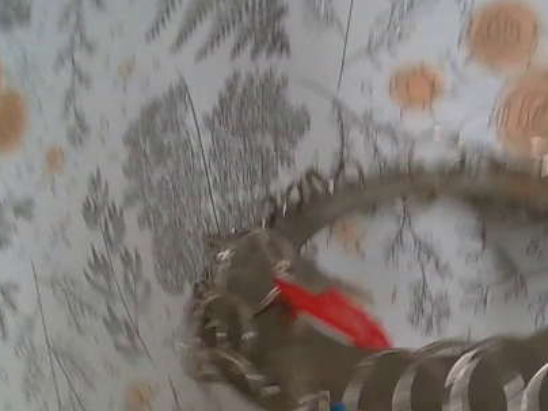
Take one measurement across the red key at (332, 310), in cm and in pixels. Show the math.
Physical span ≈ 5.4 cm
Edge pixels: (276, 280), (389, 340)
Span in the image = √((389 − 276)² + (340 − 280)²) = 128 px
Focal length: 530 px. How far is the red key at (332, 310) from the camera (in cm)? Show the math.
Depth = focal length × physical span ÷ span in the image = 530 × 5.4 ÷ 128 = 22.4 cm
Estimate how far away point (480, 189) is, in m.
0.206
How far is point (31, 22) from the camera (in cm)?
31.9
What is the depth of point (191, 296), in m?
0.251
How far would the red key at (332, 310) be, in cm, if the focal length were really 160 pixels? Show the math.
Depth = focal length × physical span ÷ span in the image = 160 × 5.4 ÷ 128 = 6.8 cm
